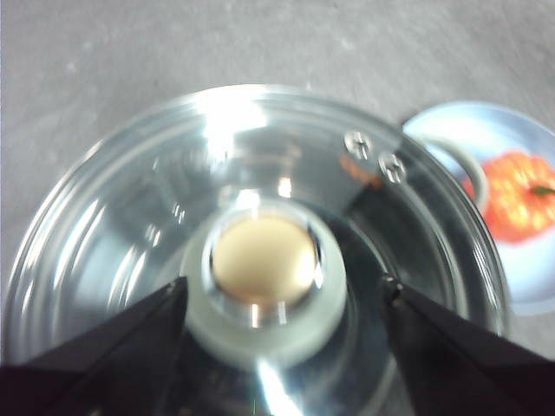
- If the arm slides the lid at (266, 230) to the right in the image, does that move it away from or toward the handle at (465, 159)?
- toward
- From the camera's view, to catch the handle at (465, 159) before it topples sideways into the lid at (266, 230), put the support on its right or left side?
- left
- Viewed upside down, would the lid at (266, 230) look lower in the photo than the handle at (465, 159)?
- no
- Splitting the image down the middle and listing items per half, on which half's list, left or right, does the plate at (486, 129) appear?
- right
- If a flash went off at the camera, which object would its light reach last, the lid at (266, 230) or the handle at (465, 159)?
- the handle
